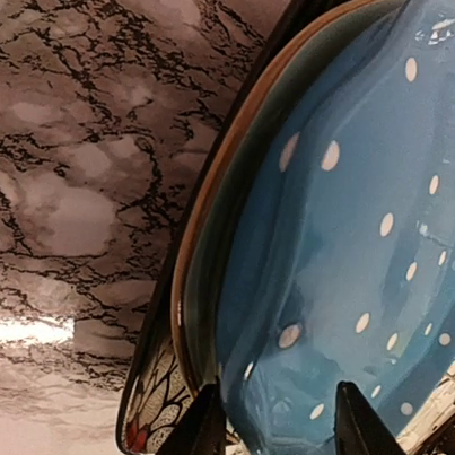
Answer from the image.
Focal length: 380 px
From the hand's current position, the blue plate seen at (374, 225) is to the right.
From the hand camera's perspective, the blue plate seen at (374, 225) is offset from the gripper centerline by 3 centimeters up.
